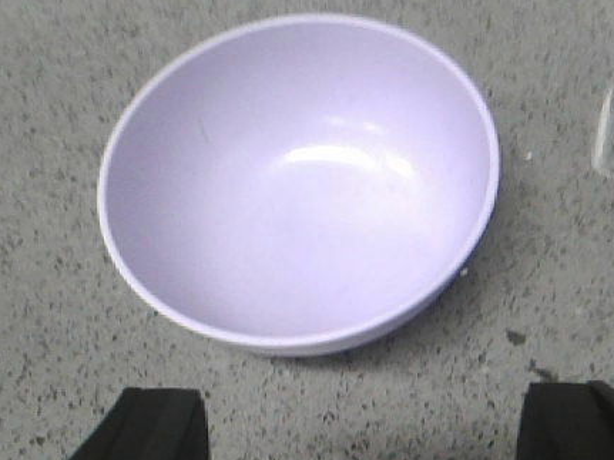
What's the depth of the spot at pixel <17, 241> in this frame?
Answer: 0.310 m.
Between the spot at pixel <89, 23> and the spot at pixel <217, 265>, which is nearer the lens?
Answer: The spot at pixel <217, 265>.
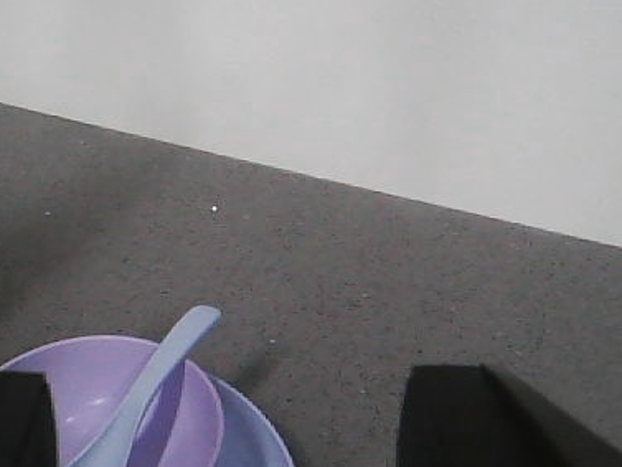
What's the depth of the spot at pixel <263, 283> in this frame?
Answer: 0.596 m.
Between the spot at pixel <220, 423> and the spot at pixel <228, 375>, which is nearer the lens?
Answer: The spot at pixel <220, 423>.
